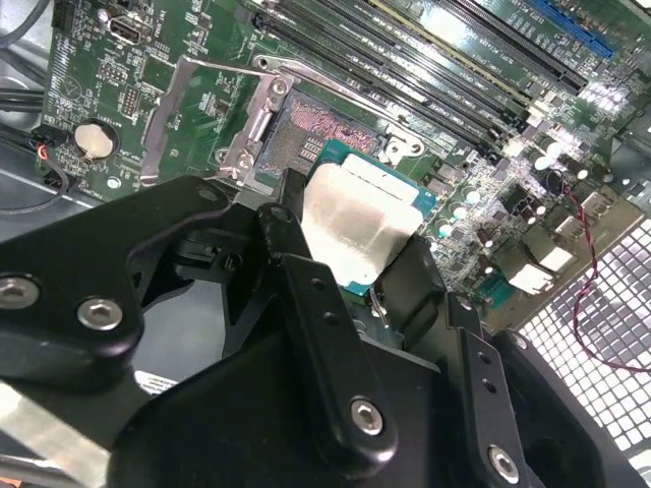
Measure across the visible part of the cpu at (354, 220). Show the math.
Actual size ~ 4.3 cm
Opposite edges: (304, 191), (402, 247)
Size in the image = sqrt((402 - 304)**2 + (247 - 191)**2) = 113 px
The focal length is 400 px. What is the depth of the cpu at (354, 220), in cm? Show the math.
Depth = focal length * actual size / size in the image = 400 * 4.3 / 113 = 15.2 cm
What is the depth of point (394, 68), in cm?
20.3
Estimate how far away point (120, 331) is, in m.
0.061
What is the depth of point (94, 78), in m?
0.207
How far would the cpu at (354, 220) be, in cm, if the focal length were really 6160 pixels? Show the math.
Depth = focal length * actual size / size in the image = 6160 * 4.3 / 113 = 234.4 cm
